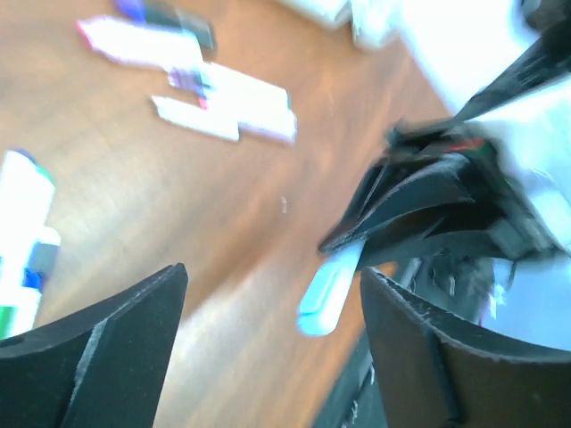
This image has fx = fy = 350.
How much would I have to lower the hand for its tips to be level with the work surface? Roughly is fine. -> roughly 166 mm
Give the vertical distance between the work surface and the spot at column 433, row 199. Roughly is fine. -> roughly 193 mm
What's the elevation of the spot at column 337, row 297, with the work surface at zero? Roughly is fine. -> roughly 134 mm
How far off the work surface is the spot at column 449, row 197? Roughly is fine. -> roughly 203 mm
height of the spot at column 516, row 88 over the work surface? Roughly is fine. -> roughly 230 mm
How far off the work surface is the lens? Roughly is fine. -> roughly 293 mm
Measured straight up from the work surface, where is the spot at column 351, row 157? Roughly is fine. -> roughly 0 mm
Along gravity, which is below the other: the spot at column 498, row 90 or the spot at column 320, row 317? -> the spot at column 320, row 317
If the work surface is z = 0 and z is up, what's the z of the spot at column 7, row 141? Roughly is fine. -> roughly 0 mm
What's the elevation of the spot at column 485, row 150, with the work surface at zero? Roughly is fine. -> roughly 224 mm
